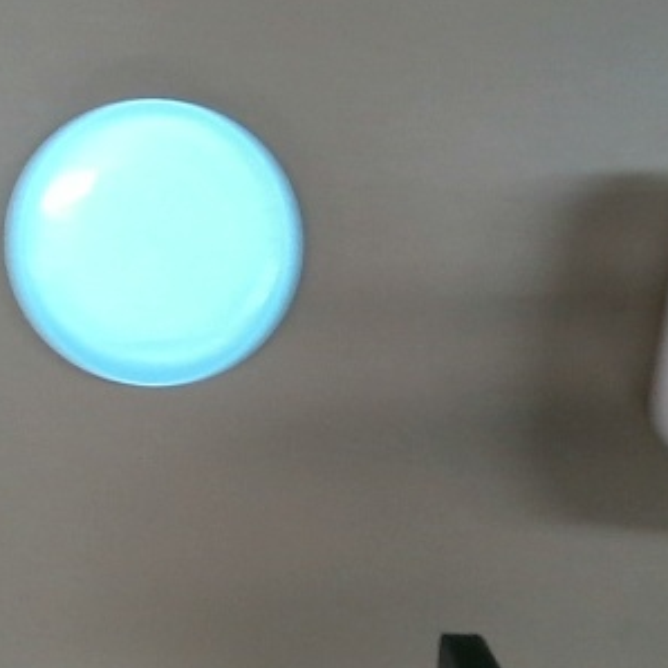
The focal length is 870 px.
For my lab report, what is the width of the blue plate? 19.3 cm.
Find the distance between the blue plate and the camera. 57.6 cm.
